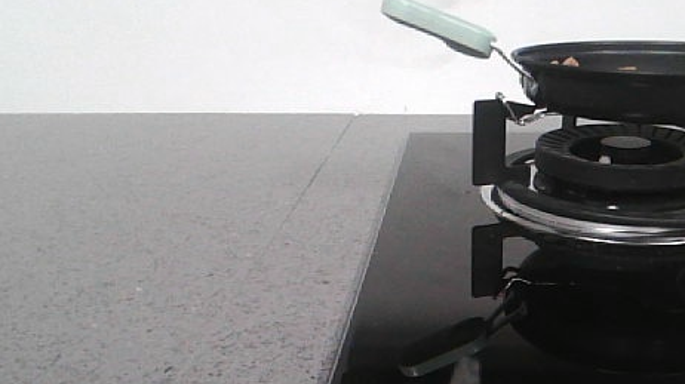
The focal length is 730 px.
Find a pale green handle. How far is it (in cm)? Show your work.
Position in the image: (466, 37)
Opposite edges: (383, 3), (492, 48)
Span in the image = √((492 − 383)² + (48 − 3)²) = 118 px
True span ≈ 6.3 cm
Distance from the camera = focal length × true span ÷ span in the image = 730 × 6.3 ÷ 118 = 39.0 cm
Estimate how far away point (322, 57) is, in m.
0.70
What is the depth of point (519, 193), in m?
0.42
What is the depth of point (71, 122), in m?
0.68
